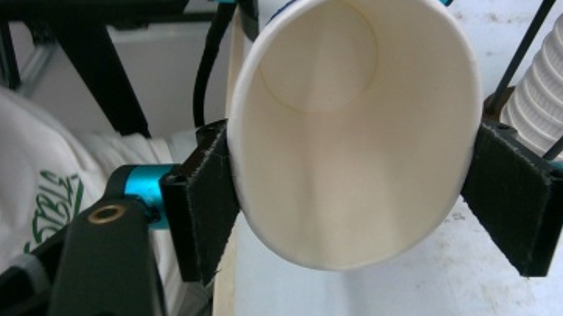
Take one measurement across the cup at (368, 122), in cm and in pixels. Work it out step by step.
Physical size ≈ 7.1 cm
Endpoints: (230, 142), (480, 106)
Size in pixels = √((480 - 230)² + (142 - 106)²) = 253 px
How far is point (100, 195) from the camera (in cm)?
28.1
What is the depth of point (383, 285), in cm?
22.1
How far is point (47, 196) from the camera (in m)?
0.261
